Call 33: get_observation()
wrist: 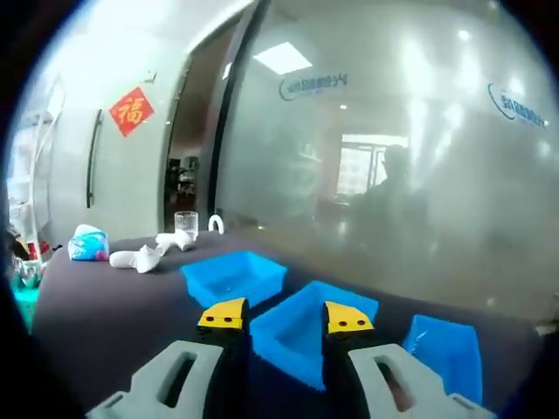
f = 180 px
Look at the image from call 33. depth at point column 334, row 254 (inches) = 18.8
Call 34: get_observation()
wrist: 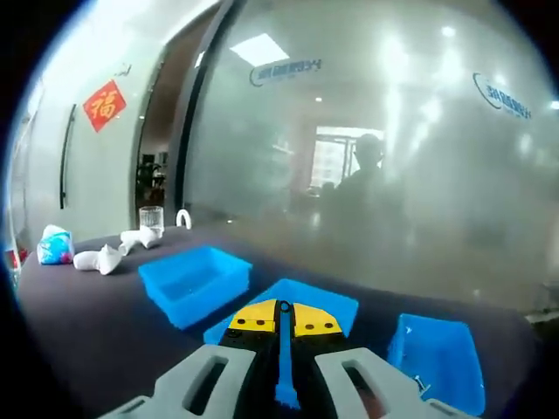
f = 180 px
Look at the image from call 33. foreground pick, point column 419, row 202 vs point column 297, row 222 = point column 419, row 202
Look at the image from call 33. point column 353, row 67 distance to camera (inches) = 15.1
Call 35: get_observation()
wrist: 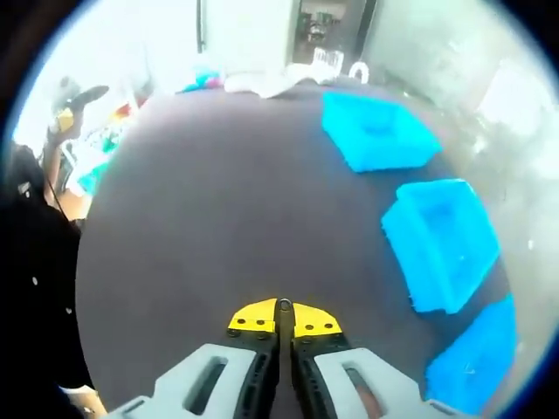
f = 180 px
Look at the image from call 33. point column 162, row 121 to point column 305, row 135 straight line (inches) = 55.3
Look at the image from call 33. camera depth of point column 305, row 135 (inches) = 19.6
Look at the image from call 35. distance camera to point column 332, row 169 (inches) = 8.2
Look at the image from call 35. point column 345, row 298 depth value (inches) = 5.4
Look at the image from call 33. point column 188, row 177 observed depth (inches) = 57.4
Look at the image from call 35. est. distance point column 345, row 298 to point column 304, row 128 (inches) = 8.8
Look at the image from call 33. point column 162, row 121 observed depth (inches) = 45.2
